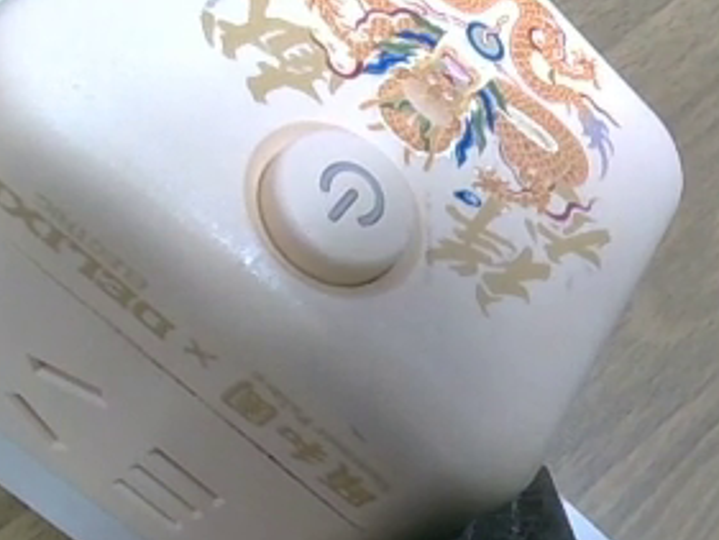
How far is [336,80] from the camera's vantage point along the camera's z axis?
0.086 m

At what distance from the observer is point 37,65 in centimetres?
7.7

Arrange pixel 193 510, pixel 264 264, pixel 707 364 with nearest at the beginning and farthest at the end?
1. pixel 264 264
2. pixel 193 510
3. pixel 707 364

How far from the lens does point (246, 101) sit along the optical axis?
8.1cm

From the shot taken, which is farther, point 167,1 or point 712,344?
point 712,344

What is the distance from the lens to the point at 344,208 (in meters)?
0.079

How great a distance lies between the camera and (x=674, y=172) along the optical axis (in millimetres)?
103

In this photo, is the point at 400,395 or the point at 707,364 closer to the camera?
the point at 400,395

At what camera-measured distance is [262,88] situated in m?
0.082

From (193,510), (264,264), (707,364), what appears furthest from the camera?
(707,364)

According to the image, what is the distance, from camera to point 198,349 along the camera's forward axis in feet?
0.268

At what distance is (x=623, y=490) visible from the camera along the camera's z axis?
0.643 feet

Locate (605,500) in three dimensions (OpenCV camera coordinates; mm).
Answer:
(49, 46, 194)

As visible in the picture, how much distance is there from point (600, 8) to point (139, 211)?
0.571 feet

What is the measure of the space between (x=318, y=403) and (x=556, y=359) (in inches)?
0.86

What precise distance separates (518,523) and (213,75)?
0.194ft

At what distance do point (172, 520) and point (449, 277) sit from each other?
0.043 metres

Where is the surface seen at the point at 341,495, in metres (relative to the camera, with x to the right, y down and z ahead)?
(-0.001, 0.019, 0.087)

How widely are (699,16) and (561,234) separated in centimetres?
17.1

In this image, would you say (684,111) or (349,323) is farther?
(684,111)

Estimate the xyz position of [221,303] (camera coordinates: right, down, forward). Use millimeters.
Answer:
(-10, 3, 77)

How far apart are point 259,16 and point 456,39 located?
19mm

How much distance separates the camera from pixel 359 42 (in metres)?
0.088
